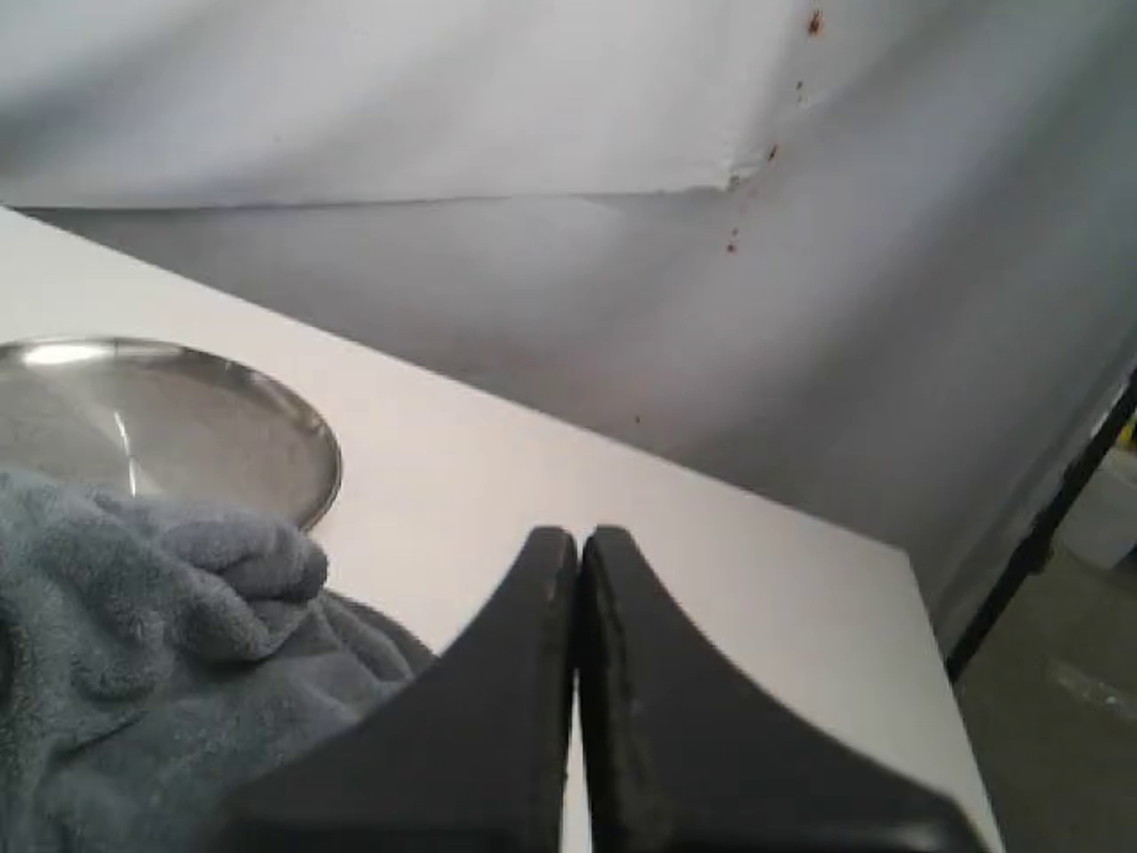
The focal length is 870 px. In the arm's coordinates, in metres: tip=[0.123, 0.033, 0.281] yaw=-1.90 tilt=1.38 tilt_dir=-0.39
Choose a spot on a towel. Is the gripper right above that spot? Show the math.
Towel: pixel (143, 656)
Where the gripper would land: below the picture
Offset right in the picture: about -0.102 m
Offset up in the picture: about 0.165 m
Picture right, in the arm's axes = (cos(yaw), sin(yaw)) = (cos(-1.90), sin(-1.90)) = (-0.323, -0.946)
Picture up, in the arm's axes = (-sin(yaw), cos(yaw)) = (0.946, -0.323)
Move = offset right * picture right + offset up * picture up = -0.102 * (-0.323, -0.946) + 0.165 * (0.946, -0.323) = (0.189, 0.043) m
Goal = tip + move = (0.123, 0.033) + (0.189, 0.043) = (0.312, 0.076) m
Length of the move = sqrt(0.189^2 + 0.043^2) = 0.194 m
Lined up (within 0.02 m)? 0.194 >= 0.02, so no
